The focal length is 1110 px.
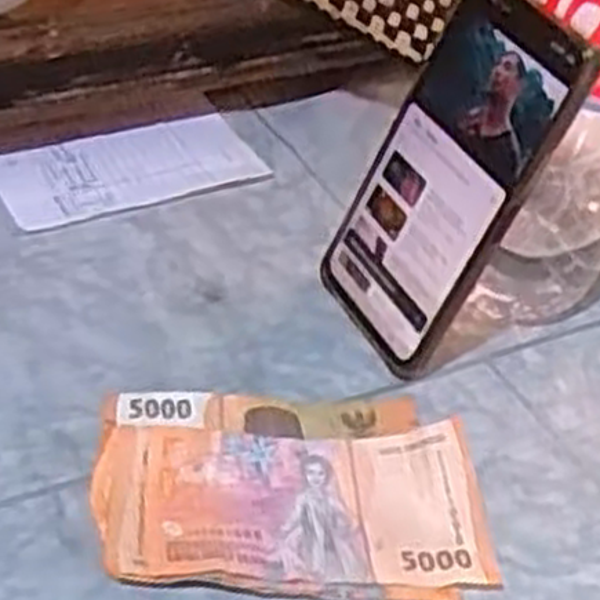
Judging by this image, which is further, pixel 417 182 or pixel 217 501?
pixel 417 182

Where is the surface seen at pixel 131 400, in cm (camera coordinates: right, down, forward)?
(-6.9, 4.1, 45.7)

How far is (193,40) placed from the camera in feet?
1.939

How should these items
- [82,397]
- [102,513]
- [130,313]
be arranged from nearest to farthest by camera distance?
[102,513], [82,397], [130,313]

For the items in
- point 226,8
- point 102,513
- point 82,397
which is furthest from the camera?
point 226,8

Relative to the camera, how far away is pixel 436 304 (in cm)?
47.6

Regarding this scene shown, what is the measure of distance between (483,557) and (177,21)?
0.314m

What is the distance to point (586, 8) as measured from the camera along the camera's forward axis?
42.7 cm

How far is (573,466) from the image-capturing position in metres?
0.476

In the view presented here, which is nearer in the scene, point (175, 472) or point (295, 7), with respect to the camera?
point (175, 472)

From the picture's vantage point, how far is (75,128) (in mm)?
586

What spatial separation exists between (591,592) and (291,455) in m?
0.124

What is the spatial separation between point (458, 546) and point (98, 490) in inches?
5.40

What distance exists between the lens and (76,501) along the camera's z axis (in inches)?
16.50

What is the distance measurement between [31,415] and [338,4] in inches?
11.37

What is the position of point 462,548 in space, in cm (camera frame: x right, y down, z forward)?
(6.1, 9.3, 42.8)

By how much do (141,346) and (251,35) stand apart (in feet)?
0.687

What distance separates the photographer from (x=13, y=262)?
0.516m

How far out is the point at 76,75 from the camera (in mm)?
566

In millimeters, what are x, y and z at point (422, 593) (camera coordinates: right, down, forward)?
(45, 107, 415)

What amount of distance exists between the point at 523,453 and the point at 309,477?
0.097 m
